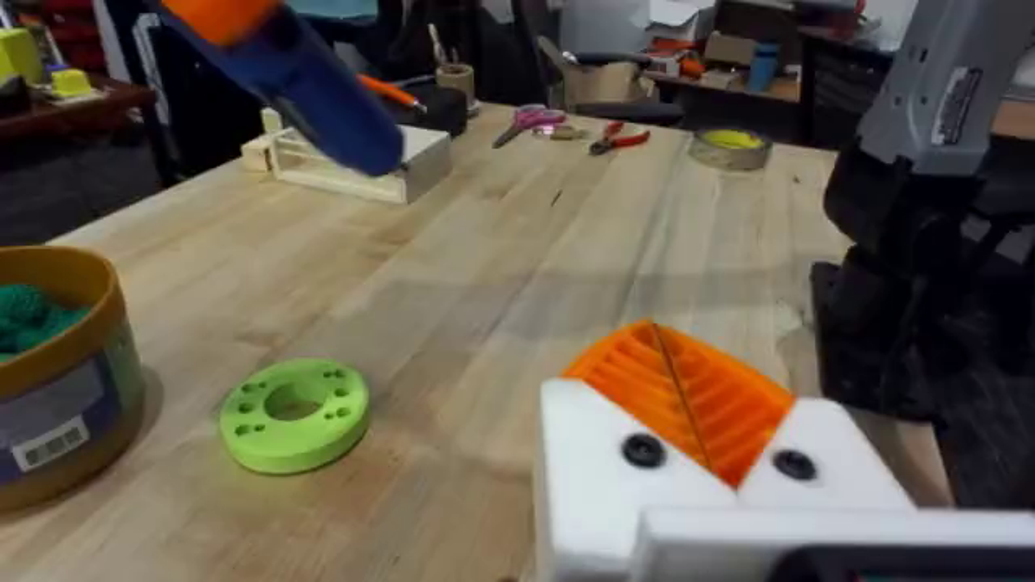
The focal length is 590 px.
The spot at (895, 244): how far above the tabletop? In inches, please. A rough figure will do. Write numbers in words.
Four inches
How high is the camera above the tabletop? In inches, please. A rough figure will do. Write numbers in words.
Eleven inches
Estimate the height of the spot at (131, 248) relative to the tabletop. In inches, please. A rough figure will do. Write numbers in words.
Zero inches
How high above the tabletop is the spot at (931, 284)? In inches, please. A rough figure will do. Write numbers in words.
Three inches
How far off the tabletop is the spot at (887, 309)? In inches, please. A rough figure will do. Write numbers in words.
Two inches
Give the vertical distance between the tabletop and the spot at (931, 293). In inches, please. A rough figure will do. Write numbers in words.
Three inches
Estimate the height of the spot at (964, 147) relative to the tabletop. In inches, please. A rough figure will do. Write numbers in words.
Seven inches
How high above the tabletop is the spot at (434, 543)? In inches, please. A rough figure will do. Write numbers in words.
Zero inches
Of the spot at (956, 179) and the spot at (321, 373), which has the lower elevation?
The spot at (321, 373)
